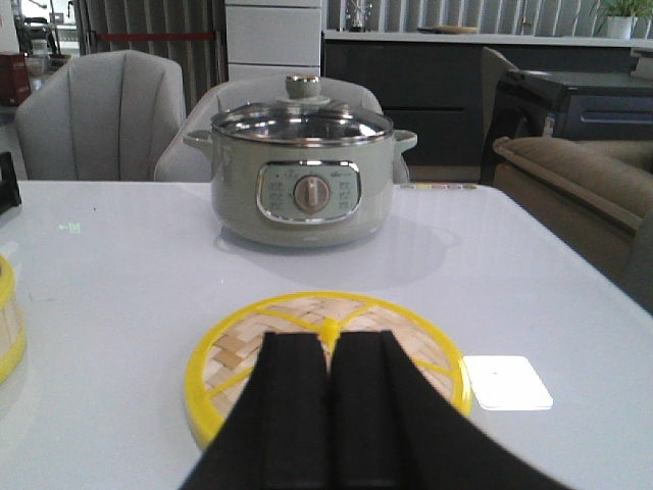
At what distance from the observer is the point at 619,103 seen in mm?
1774

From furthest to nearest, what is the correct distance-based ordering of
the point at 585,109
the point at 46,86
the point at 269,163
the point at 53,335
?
the point at 585,109
the point at 46,86
the point at 269,163
the point at 53,335

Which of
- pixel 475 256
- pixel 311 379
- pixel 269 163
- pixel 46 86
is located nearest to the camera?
pixel 311 379

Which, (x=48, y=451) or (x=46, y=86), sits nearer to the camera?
(x=48, y=451)

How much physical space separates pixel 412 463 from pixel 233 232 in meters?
0.637

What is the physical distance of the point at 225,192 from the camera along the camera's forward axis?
62.5cm

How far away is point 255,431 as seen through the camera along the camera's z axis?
81 millimetres

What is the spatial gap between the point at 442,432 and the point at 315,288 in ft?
1.572

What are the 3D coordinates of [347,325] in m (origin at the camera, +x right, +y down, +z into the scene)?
(0.020, 0.077, 0.421)

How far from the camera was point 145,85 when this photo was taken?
1358 mm

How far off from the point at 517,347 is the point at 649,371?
10.8 centimetres

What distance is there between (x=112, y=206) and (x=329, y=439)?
2.514ft

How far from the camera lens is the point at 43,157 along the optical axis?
140.5cm

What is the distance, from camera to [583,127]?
1807 mm

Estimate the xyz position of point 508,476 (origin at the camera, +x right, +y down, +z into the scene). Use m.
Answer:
(0.025, 0.033, 0.068)

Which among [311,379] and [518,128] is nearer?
[311,379]

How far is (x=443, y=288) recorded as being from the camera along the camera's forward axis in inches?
22.22

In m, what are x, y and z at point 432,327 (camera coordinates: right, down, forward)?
(0.098, 0.084, 0.452)

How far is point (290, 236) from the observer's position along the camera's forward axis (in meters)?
0.604

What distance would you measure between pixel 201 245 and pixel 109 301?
15.7 centimetres

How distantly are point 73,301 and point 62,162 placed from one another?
1075 mm

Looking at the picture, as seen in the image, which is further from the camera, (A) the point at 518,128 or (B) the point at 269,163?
(A) the point at 518,128

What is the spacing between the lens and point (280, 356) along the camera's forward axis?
102 millimetres
